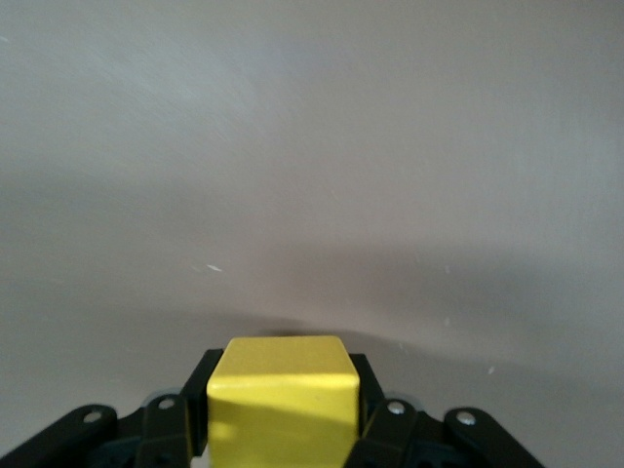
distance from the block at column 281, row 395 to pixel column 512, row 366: 13.0 centimetres.
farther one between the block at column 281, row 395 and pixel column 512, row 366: Pixel column 512, row 366.
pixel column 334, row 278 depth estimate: 18.7 centimetres.
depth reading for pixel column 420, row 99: 17.2 centimetres.
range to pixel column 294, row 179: 18.0 centimetres.
